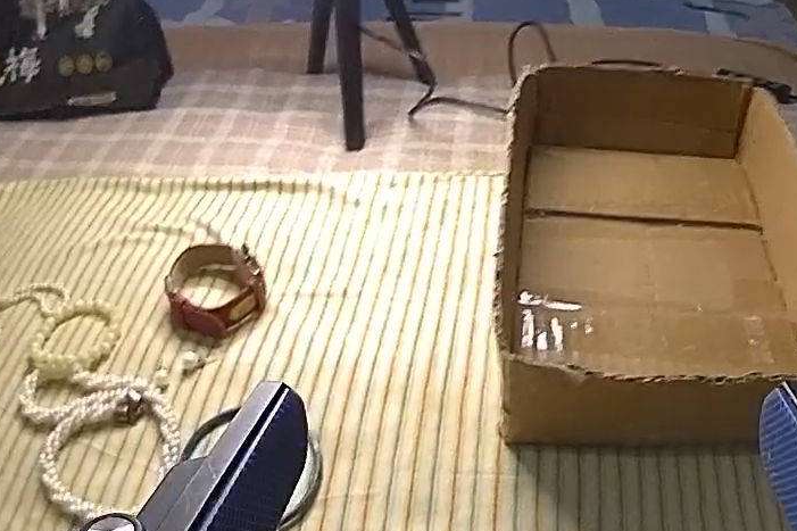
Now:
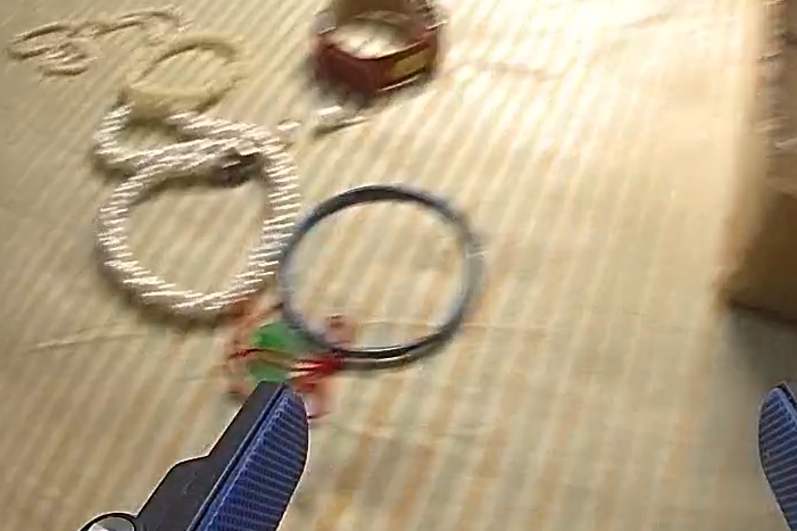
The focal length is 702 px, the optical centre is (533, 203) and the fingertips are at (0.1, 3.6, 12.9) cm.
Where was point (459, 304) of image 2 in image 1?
[310, 484]
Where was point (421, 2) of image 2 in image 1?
[244, 253]
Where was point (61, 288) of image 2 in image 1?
[21, 521]
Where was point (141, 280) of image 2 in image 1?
[80, 506]
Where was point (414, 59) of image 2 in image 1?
[246, 302]
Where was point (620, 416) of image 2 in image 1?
out of view
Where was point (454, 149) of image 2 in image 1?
[286, 368]
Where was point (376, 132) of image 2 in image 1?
[228, 366]
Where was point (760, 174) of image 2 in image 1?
[499, 349]
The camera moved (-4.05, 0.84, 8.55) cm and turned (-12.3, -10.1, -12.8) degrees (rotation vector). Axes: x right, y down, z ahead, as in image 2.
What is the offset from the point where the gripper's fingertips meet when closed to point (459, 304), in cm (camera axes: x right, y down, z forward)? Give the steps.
Match in image 1: (310, 484)
Lens distortion: too large to triangulate
Depth by eye ~ 23.5 cm
Right of the camera = (x - centre x) * depth / focal length = (459 - 533) * 23.5 / 702 = -2.5 cm
Down from the camera = (y - centre y) * depth / focal length = (304 - 203) * 23.5 / 702 = 3.4 cm
From the fingertips = (right, down, depth) - fingertips = (-2.5, 3.4, 23.5) - (0.1, 3.6, 12.9) = (-2.6, -0.2, 10.6) cm
Would closing now pinch that exact spot? no
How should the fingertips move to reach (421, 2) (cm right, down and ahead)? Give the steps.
Match in image 1: (244, 253)
Lens distortion: too large to triangulate
Depth by eye ~ 30.7 cm
Right of the camera ~ -5.1 cm
Down from the camera ~ -9.1 cm
From the fingertips = (right, down, depth) - fingertips = (-5.1, -9.1, 30.7) - (0.1, 3.6, 12.9) = (-5.2, -12.7, 17.8) cm
Would closing now pinch that exact spot? no
